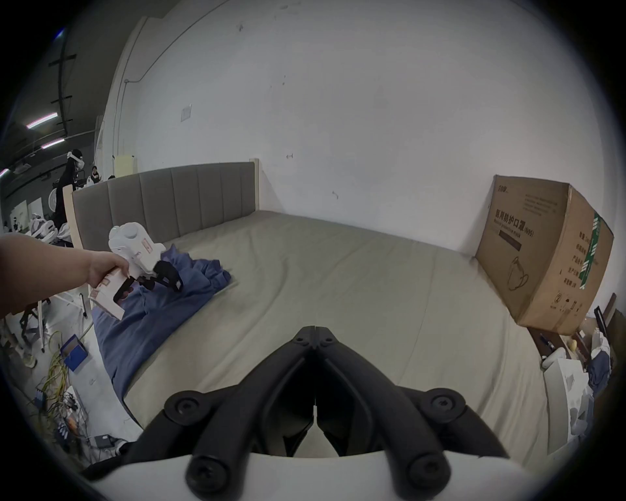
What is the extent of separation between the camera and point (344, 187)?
1.054 metres

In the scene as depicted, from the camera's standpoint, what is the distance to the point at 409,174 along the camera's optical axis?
869 millimetres

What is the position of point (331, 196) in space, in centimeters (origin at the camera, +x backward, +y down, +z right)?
(-110.9, -33.7, 11.7)

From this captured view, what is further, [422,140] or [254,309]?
[422,140]

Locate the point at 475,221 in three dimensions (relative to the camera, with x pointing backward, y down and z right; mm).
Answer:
(-777, -167, 921)

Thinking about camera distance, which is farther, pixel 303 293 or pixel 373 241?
pixel 373 241

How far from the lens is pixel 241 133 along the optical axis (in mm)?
1195

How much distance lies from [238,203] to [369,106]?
100.5cm

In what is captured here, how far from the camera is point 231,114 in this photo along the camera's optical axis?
45.71 inches

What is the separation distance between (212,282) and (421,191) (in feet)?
3.432

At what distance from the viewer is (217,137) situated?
129.6 centimetres

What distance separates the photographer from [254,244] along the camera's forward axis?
0.752 m

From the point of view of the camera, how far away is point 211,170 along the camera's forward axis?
87.0 centimetres

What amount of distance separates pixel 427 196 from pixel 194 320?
1138 millimetres

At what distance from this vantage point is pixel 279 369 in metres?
0.068

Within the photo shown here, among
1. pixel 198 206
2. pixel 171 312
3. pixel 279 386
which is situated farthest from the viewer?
pixel 198 206

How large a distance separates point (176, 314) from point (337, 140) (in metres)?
1.110

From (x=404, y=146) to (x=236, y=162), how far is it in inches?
39.20

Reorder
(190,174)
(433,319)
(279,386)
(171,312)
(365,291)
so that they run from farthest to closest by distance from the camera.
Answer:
1. (190,174)
2. (365,291)
3. (433,319)
4. (171,312)
5. (279,386)

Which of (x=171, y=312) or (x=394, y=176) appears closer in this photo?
(x=171, y=312)

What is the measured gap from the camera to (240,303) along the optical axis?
427mm

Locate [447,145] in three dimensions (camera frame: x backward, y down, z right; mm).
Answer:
(-710, -561, 718)

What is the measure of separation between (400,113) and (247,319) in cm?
115.5
